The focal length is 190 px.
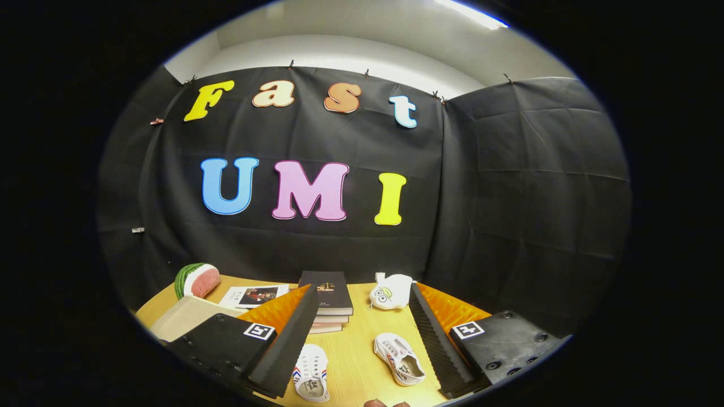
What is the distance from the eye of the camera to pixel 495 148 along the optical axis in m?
0.776

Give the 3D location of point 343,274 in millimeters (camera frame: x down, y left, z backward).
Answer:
(280, 95, -670)

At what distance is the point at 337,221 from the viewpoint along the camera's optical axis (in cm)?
89.0

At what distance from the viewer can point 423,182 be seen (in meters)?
1.029

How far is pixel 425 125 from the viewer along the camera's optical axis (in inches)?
39.58

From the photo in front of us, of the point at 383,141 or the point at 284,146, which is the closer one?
the point at 284,146

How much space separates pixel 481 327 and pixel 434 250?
110.3cm

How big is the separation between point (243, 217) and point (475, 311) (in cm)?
93.3

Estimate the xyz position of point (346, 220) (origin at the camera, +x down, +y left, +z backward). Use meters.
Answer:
(0.056, 0.104, -0.902)

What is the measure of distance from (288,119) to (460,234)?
1.174m

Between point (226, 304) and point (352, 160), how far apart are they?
35.13 inches

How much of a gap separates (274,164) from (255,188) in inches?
6.16

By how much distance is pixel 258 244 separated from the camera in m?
0.777

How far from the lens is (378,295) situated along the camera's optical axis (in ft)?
1.968

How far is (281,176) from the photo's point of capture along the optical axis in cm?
77.8

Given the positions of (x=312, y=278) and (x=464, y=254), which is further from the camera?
(x=464, y=254)

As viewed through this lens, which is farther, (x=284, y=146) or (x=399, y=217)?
(x=399, y=217)

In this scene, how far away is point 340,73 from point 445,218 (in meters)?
1.190

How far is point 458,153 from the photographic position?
101.3 centimetres

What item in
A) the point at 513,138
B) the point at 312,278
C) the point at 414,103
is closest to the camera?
the point at 312,278

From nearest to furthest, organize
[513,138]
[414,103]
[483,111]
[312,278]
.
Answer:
1. [312,278]
2. [513,138]
3. [483,111]
4. [414,103]

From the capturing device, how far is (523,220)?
0.651 metres

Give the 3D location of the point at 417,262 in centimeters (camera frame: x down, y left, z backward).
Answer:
(36.4, -30.2, -106.9)
